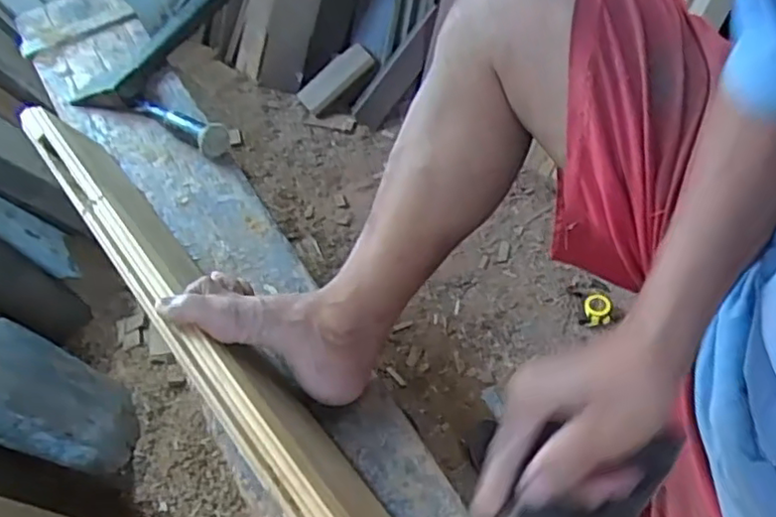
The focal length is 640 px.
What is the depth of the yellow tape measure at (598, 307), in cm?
143.0
